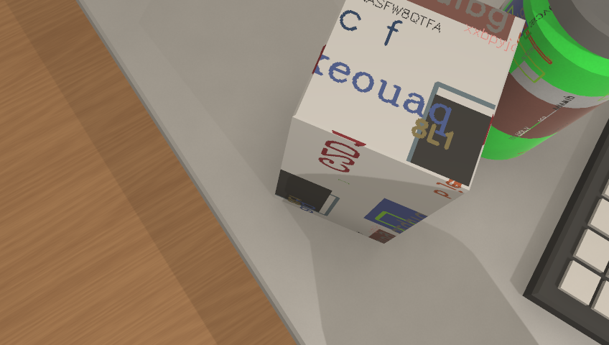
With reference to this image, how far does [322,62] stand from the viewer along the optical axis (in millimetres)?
198

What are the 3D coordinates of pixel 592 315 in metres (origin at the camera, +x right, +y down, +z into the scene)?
(0.144, 0.071, 0.297)

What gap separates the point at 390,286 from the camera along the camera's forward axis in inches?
12.00

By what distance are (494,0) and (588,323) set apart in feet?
0.619

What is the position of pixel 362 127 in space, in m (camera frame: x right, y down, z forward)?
(0.019, -0.015, 0.193)

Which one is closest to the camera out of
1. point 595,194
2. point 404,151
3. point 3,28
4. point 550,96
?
point 404,151

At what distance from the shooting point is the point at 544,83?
0.236 metres

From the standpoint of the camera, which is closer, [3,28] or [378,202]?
[378,202]

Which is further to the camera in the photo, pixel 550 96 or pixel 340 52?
pixel 550 96

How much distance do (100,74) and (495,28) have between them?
105.0 cm

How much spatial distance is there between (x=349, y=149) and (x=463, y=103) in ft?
0.135

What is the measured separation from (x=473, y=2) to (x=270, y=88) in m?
0.141

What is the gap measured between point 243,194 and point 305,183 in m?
0.059

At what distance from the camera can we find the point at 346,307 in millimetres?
300

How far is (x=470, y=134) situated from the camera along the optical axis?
19.6cm

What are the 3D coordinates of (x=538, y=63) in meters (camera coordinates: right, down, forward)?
(0.090, -0.042, 0.230)

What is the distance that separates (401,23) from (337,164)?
0.055 m

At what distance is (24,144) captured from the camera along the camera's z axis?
43.06 inches

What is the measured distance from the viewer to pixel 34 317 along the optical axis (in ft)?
3.344

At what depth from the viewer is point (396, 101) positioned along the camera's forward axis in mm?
197

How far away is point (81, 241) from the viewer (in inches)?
41.70

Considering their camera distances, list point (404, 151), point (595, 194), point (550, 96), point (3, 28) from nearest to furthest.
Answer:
point (404, 151)
point (550, 96)
point (595, 194)
point (3, 28)

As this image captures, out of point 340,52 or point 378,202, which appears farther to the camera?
point 378,202
